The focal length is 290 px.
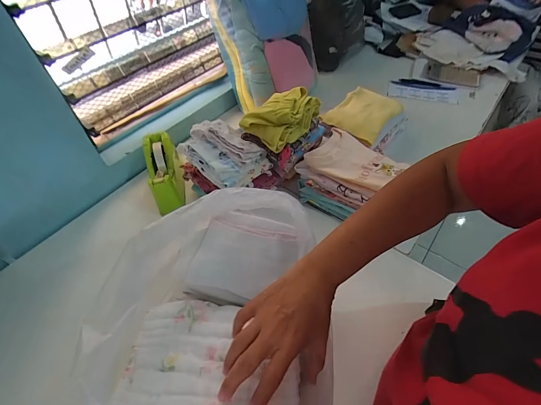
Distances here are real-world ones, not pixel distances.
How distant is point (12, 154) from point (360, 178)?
0.684m

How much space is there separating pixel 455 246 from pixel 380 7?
3.525 feet

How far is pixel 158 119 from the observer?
34.24 inches

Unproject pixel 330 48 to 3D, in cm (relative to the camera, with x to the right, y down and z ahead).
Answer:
(20.3, -51.9, 98.5)

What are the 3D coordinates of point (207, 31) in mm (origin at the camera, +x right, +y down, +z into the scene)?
(-221, -605, 1033)

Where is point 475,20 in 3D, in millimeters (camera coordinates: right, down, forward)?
(749, -664, 1067)

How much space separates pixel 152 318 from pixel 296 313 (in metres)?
0.210

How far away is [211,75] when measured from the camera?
939mm

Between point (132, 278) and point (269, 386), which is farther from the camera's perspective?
point (132, 278)

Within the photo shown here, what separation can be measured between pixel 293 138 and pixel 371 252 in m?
0.382

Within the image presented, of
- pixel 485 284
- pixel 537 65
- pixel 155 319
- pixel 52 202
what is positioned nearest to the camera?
pixel 485 284

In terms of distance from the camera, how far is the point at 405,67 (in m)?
1.172

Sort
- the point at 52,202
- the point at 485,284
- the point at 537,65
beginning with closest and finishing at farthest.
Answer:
the point at 485,284 < the point at 52,202 < the point at 537,65

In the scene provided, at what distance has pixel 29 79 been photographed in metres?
0.511

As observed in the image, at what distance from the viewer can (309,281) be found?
32.0 centimetres

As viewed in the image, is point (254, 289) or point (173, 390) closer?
point (173, 390)

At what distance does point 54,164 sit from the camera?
0.613 meters

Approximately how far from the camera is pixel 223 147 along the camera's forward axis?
64.0cm

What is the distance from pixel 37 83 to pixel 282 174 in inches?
20.14

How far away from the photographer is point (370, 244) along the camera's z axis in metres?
0.333

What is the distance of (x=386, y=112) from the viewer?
2.513 feet

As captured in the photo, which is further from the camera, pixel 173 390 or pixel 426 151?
pixel 426 151

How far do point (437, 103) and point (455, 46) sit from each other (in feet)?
0.959
